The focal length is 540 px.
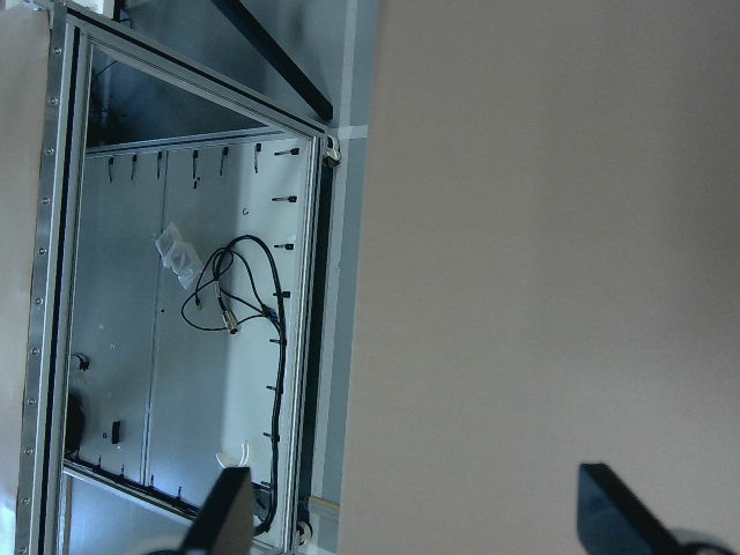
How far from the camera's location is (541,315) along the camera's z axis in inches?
17.23

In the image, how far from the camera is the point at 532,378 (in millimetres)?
435

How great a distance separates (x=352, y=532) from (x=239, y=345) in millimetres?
742

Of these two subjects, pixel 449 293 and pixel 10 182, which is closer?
pixel 449 293

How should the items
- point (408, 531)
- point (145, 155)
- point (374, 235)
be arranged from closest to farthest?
point (408, 531)
point (374, 235)
point (145, 155)

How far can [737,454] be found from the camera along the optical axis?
1.178 ft

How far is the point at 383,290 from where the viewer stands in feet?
1.692

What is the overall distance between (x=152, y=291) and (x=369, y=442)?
39.25 inches

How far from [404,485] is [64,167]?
60.7 cm

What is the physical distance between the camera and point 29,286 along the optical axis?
2.310 ft

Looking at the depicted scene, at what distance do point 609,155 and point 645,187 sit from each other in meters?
0.039

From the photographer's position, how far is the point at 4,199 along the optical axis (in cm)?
75.5

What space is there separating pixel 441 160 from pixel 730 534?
362 mm

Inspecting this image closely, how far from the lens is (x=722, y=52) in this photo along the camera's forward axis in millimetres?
395

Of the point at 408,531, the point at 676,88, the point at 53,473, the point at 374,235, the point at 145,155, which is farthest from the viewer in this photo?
the point at 145,155

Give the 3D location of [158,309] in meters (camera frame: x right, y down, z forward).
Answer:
(-0.518, 0.070, 1.317)

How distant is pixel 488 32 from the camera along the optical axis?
49.5 centimetres

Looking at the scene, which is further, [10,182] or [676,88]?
[10,182]

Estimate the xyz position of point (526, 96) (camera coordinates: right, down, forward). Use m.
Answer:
(0.136, -0.161, 0.469)

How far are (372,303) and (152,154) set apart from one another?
1.104m

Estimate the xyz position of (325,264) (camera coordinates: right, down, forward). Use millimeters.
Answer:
(-99, -36, 1177)

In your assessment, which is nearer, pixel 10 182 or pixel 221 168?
pixel 10 182

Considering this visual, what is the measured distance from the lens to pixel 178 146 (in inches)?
53.26
